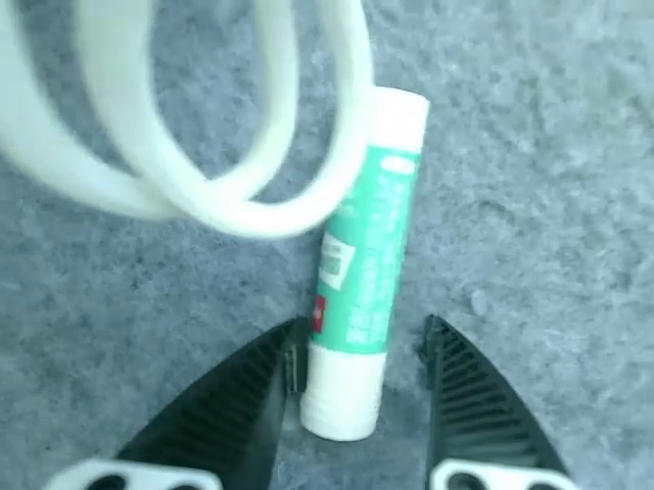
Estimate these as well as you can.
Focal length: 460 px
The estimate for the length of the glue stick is 0.084 m.
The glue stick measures 0.020 m across.
